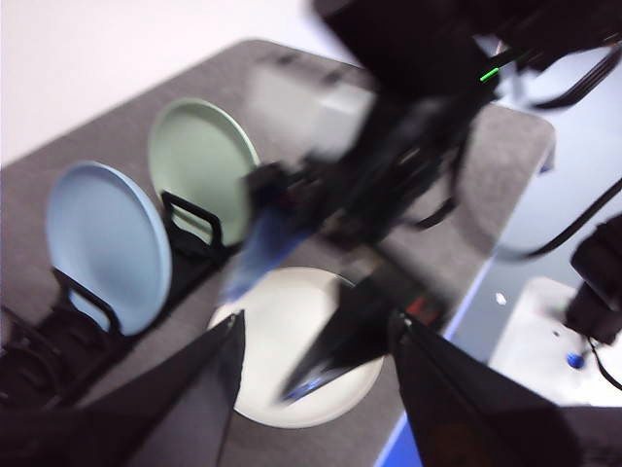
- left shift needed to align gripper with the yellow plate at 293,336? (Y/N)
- Y
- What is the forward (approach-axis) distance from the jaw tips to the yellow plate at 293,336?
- 13.3 in
